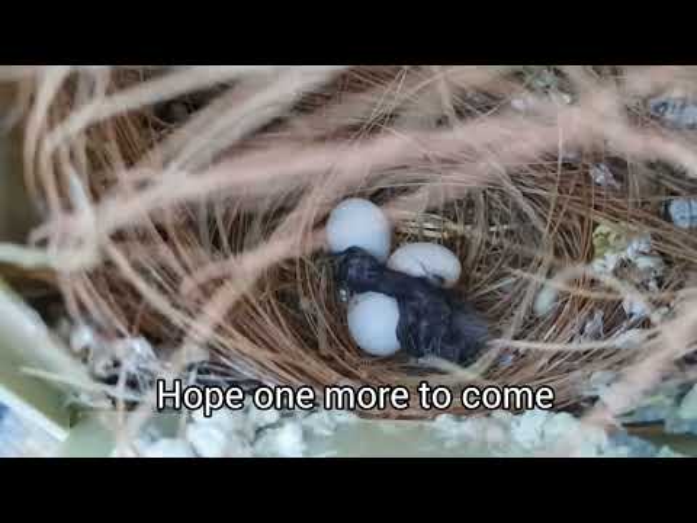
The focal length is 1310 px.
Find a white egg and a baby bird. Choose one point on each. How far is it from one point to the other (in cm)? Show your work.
White egg: at (427, 262), depth ≈ 28.0 cm
Baby bird: at (417, 308), depth ≈ 27.1 cm
Offset in the image plane ≈ 1.0 cm
Depth offset = 28.0 - 27.1 = 0.9 cm
Total distance = sqrt(offset in the image plane^2 + depth offset^2) = sqrt(1.0^2 + 0.9^2) = 1.3 cm
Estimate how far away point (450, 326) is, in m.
0.273
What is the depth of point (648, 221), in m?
0.282
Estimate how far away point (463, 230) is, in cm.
29.5
